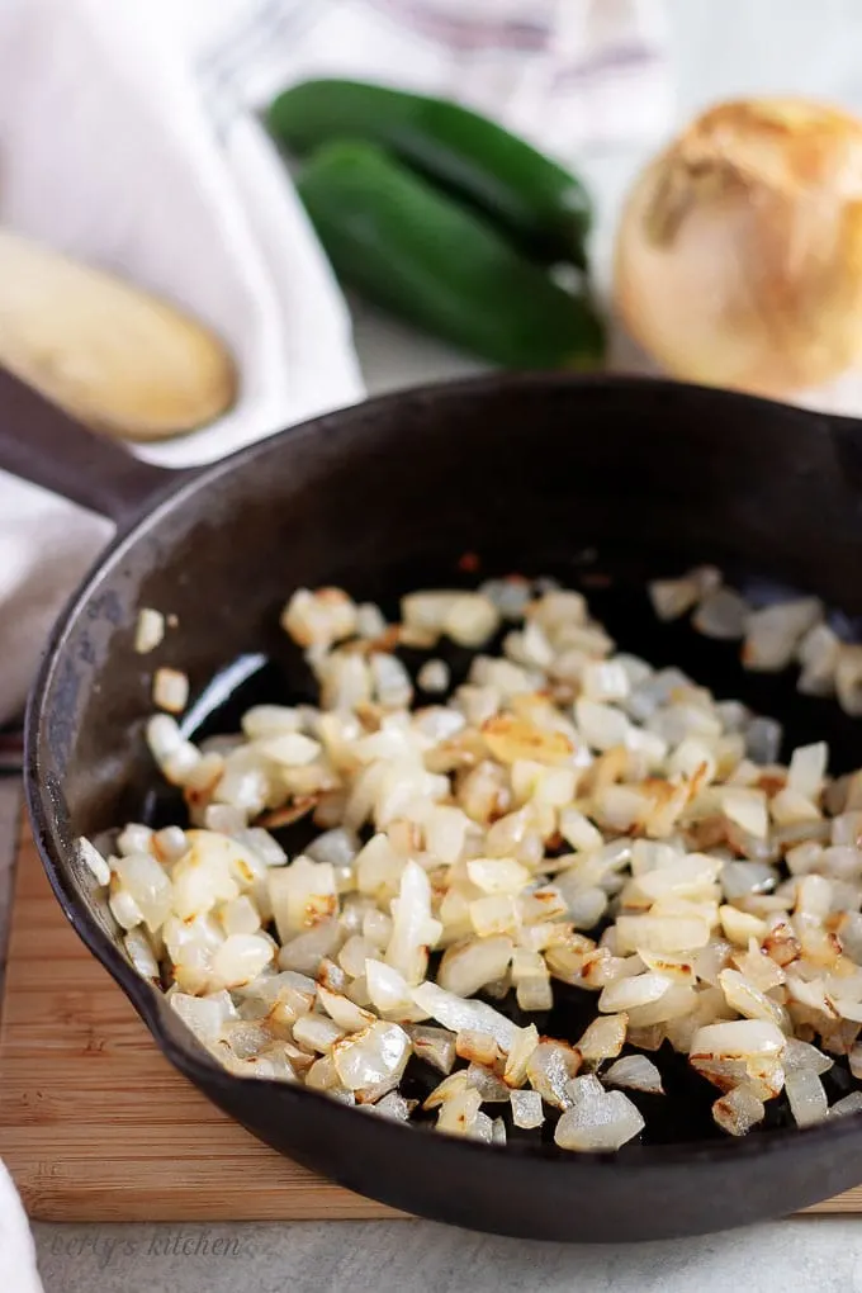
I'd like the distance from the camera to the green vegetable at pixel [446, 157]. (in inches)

I'd say 24.8 in.

